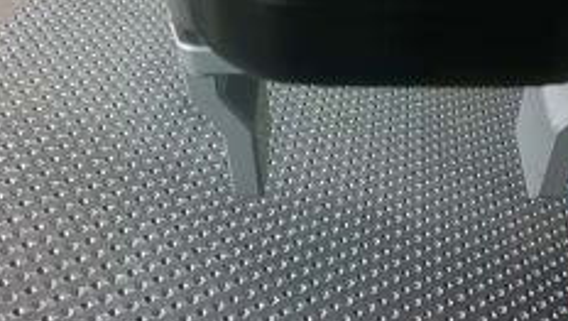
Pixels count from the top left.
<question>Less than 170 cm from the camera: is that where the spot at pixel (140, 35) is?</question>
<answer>yes</answer>
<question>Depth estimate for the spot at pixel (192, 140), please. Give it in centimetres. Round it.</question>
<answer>The camera is 73 cm from the spot at pixel (192, 140).</answer>
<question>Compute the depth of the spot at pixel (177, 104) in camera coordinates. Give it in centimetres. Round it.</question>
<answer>Depth: 77 cm.</answer>
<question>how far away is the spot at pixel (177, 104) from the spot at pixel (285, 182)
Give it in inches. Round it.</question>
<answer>Best guess: 6 in.</answer>
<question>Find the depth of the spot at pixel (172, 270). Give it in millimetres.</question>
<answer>That's 595 mm.</answer>
